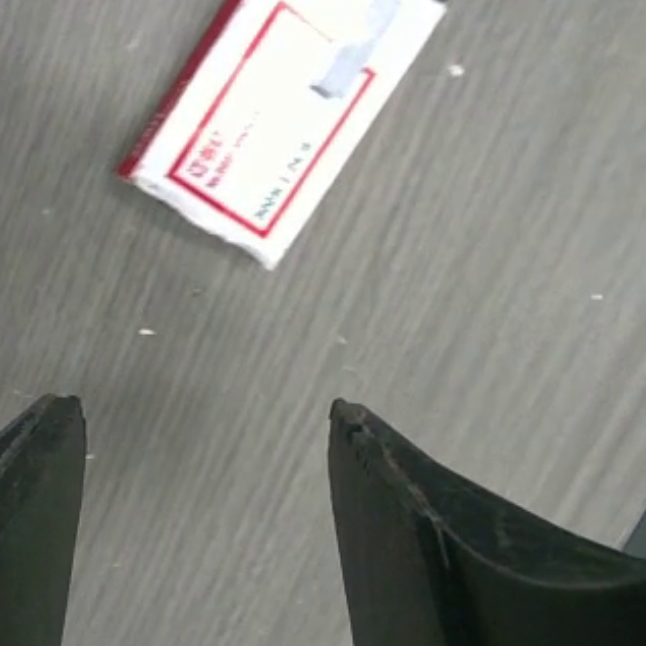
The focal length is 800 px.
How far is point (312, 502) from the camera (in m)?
0.22
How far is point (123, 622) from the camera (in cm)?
21.4
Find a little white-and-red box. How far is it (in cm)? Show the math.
Position in the image: (323, 25)
Edges: (210, 28), (367, 127)
Apparent size = sqrt((367 - 210)^2 + (127 - 28)^2) = 186 px
Actual size: about 4.0 cm
Depth = focal length * actual size / apparent size = 800 * 4.0 / 186 = 17.2 cm
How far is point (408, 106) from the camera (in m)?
0.19
